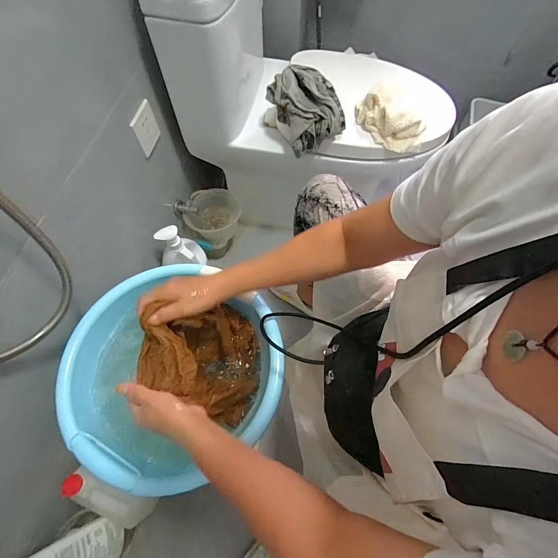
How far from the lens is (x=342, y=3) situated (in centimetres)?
101.3

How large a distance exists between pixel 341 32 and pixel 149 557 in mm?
1739

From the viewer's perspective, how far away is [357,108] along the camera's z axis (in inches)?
29.10

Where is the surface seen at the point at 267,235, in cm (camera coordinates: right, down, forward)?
(-4.2, -15.5, 108.9)

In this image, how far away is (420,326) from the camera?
29.4 centimetres

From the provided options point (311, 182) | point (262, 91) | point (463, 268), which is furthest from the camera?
point (262, 91)

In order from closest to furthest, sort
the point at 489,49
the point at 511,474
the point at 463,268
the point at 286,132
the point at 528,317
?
the point at 511,474 < the point at 528,317 < the point at 463,268 < the point at 286,132 < the point at 489,49

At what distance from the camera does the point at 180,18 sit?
1.785 feet

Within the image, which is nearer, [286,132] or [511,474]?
[511,474]

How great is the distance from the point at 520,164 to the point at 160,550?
104.2 centimetres

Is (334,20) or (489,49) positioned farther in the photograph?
(489,49)

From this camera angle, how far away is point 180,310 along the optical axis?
438mm

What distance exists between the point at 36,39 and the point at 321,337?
2.434ft

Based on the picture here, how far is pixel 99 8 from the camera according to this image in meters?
0.53

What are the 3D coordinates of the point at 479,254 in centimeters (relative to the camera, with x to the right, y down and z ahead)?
(15.7, -1.9, 23.8)

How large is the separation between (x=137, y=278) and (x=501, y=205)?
530 mm

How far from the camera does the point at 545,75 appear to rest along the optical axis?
1.11 m

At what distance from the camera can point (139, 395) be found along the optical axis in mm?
398

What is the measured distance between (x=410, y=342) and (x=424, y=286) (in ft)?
0.19

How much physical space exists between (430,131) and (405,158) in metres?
0.09

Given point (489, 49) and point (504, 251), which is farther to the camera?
point (489, 49)

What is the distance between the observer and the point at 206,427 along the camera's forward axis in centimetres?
38.1

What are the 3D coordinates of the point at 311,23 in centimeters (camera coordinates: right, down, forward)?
(11.2, -86.8, 103.6)
